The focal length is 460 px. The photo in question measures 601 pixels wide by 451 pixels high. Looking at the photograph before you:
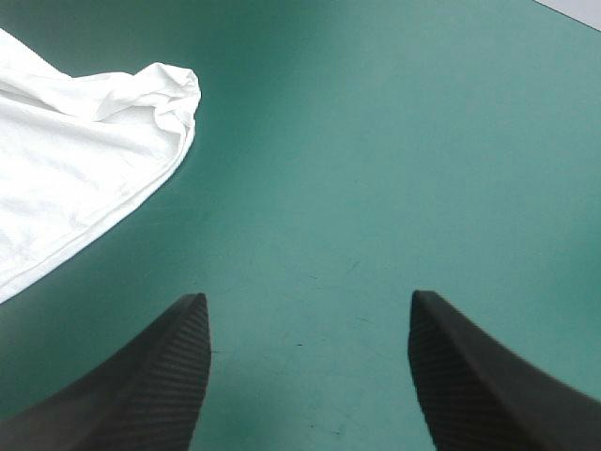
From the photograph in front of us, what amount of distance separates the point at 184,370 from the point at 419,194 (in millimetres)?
367

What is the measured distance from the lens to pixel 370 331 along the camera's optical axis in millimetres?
383

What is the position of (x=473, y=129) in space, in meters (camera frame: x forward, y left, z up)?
(0.476, -0.178, 0.076)

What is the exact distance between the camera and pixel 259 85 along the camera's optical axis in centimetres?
45.8

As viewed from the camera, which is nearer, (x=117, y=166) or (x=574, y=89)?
(x=117, y=166)

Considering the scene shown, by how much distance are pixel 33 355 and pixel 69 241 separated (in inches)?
3.43

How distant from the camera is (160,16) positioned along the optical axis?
47.2 cm

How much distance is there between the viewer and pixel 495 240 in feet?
1.416

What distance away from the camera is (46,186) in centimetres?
38.4

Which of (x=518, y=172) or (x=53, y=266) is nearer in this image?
(x=53, y=266)

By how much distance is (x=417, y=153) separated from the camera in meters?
0.455

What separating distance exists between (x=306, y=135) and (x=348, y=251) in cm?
11.9

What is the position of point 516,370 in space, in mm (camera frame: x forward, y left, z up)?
(81, -38, -29)

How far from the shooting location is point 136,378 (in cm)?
8.0

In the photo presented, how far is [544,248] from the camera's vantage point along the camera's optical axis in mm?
436

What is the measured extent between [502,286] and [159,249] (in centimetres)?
30.0

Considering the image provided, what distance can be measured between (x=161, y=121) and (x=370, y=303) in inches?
9.54

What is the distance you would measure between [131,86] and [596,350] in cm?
46.3

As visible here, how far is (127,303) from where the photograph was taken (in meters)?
0.363

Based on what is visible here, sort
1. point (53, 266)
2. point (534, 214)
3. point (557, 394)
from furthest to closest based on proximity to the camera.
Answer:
1. point (534, 214)
2. point (53, 266)
3. point (557, 394)

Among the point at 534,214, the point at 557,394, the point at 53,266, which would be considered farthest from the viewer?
the point at 534,214

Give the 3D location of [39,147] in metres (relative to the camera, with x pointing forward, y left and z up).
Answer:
(0.392, 0.217, 0.047)
